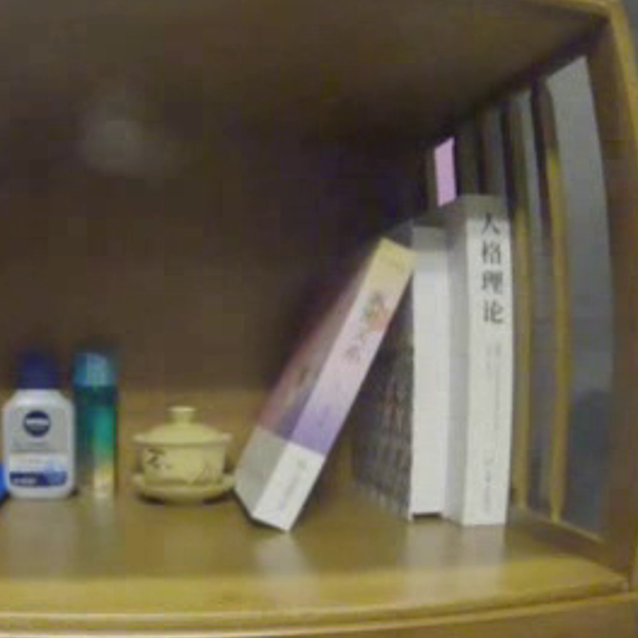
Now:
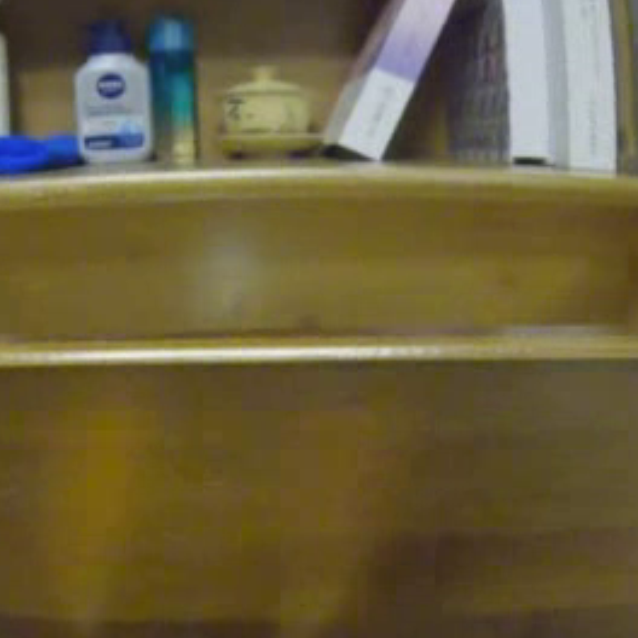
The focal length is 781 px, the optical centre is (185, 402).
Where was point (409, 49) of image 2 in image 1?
[323, 421]
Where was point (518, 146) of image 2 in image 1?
[417, 500]
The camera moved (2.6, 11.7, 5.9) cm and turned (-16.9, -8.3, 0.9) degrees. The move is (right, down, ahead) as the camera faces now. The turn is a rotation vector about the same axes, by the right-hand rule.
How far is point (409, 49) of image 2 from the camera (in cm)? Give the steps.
Same point in image 1: (323, 421)
Lens distortion: too large to triangulate
Depth by eye ≈ 43.7 cm
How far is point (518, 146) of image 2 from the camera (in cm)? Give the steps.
Same point in image 1: (417, 500)
Lens distortion: too large to triangulate
Depth by eye ≈ 46.8 cm
